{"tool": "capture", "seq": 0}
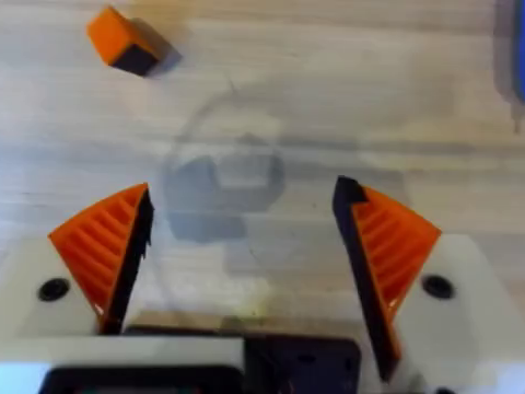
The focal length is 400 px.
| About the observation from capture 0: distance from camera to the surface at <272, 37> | 307 millimeters |
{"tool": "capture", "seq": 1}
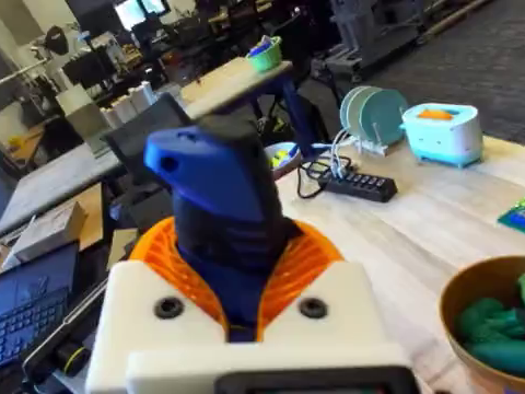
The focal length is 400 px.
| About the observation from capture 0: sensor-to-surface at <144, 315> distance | 338 millimeters |
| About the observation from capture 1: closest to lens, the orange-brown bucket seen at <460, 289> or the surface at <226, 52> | the orange-brown bucket seen at <460, 289> |
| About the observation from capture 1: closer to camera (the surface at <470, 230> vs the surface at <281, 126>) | the surface at <470, 230> |
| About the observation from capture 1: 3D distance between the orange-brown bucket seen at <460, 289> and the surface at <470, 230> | 159 millimeters |
